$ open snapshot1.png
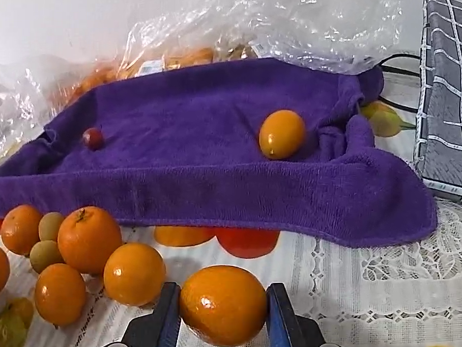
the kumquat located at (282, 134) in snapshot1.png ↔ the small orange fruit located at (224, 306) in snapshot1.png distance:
142 mm
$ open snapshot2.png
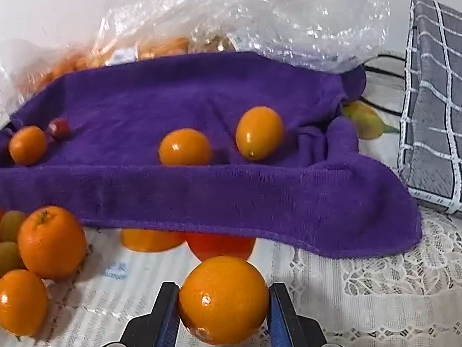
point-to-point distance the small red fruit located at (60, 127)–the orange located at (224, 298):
257 mm
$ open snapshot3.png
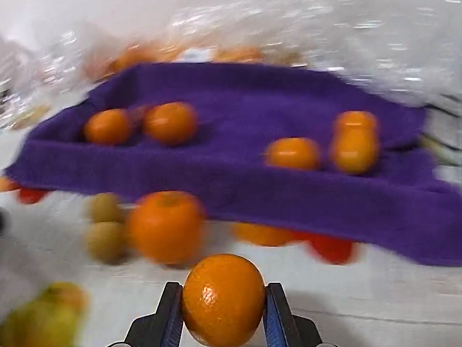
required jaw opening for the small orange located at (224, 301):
31 mm
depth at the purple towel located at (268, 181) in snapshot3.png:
186 mm
